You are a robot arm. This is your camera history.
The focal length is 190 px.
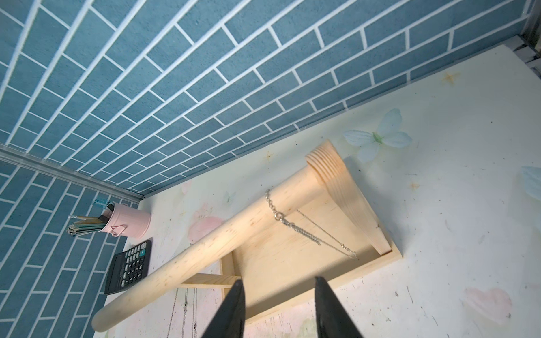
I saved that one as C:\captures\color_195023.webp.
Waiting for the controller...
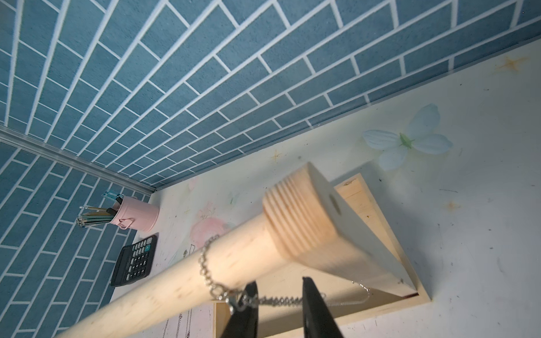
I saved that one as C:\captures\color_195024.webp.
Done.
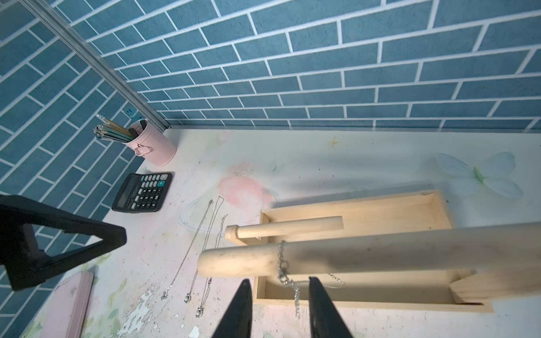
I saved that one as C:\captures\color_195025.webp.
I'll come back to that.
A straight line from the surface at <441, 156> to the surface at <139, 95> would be 89 centimeters long.
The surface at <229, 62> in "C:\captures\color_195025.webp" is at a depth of 46 centimeters.
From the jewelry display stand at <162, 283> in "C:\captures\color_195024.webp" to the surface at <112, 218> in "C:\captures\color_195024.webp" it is 71 centimeters.
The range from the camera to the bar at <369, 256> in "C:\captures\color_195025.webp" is 10 centimeters.
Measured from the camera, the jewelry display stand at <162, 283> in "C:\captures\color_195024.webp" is 8 centimeters away.
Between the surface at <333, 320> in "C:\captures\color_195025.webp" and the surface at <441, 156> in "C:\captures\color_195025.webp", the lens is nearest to the surface at <333, 320> in "C:\captures\color_195025.webp".
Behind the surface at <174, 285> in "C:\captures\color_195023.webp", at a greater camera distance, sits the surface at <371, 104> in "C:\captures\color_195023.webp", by 26 centimeters.
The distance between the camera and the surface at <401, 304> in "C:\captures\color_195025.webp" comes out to 25 centimeters.
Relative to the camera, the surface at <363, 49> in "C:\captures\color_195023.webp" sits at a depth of 35 centimeters.
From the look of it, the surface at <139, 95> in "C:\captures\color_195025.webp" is 71 centimeters from the camera.
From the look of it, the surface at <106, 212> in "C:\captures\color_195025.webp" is 67 centimeters from the camera.
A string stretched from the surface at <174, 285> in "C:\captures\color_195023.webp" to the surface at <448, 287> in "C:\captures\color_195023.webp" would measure 31 centimeters.
